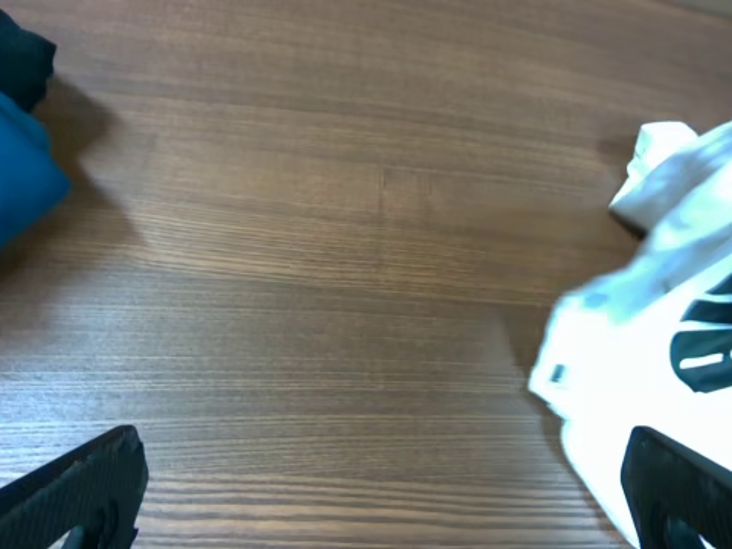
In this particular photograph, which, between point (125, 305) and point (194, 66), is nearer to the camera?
point (125, 305)

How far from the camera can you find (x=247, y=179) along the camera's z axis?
1.148ft

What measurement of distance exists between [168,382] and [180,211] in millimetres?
112

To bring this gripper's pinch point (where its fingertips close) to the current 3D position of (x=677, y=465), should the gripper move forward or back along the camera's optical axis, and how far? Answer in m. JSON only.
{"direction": "back", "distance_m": 0.019}

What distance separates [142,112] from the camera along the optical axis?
0.35 m

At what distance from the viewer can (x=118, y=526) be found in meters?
0.09

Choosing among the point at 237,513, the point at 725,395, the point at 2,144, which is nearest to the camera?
the point at 2,144

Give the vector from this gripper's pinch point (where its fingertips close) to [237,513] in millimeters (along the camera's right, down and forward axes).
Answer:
(-73, 96, 176)

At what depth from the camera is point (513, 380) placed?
1.084ft

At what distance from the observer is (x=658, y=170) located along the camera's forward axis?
0.36m

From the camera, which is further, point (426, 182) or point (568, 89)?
point (568, 89)

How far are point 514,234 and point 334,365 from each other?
0.566 ft

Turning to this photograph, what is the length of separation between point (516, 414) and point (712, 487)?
10.47 inches

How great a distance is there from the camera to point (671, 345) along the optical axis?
1.125 feet

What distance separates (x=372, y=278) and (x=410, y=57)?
0.694 ft

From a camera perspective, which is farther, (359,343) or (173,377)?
(359,343)

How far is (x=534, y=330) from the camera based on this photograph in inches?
13.70

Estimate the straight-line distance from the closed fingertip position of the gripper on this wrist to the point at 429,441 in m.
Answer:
0.22

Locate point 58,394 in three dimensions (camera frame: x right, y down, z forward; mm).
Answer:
(-168, 66, 277)

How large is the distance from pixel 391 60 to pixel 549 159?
15.9 cm

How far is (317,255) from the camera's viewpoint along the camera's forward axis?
1.108ft

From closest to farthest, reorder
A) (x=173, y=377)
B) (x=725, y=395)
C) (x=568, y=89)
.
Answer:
(x=173, y=377) → (x=725, y=395) → (x=568, y=89)

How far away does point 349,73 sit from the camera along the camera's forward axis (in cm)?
40.4

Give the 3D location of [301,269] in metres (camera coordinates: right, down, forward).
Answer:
(-0.043, -0.004, 0.332)

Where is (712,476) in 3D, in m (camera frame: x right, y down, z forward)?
(0.051, 0.030, 0.069)

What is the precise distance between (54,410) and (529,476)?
0.28 metres

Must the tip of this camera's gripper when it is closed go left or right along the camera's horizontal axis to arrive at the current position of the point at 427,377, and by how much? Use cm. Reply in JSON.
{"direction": "right", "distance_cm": 3.7}
